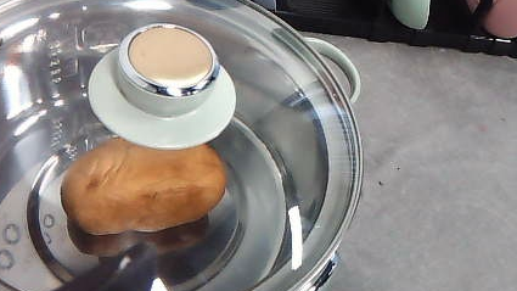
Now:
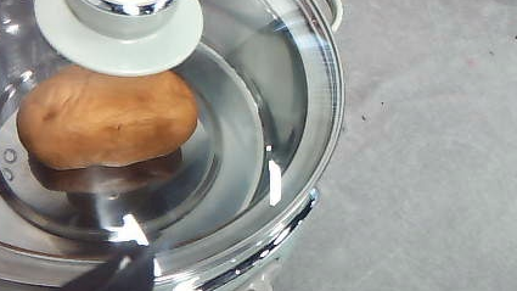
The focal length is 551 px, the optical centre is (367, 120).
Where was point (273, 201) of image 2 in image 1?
[294, 266]
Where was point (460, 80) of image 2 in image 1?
[473, 147]
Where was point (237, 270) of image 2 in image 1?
out of view
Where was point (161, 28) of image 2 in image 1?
[199, 106]
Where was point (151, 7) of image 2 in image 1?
[192, 89]
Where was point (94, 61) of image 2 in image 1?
[139, 136]
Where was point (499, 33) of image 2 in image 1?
[510, 100]
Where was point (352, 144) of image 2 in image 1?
[370, 209]
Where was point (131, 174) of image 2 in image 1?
[162, 239]
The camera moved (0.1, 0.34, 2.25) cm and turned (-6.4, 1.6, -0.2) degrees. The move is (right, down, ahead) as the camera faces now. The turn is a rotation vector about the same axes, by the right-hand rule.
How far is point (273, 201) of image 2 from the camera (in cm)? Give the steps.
Same point in image 1: (294, 266)
Lens distortion: small
Without the rotation = (294, 266) rotated by (6.4, -1.6, 0.2) degrees = (280, 202)
Disparity in x = 280 - 273 = 7 px, too small to triangulate
Depth by eye ≈ 28.3 cm
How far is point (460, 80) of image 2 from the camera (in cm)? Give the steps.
Same point in image 1: (473, 147)
Lens distortion: small
Without the rotation = (473, 147) rotated by (6.4, -1.6, 0.2) degrees = (457, 86)
Disparity in y = 86 - 80 = 6 px, too small to triangulate
Depth by eye ≈ 56.9 cm
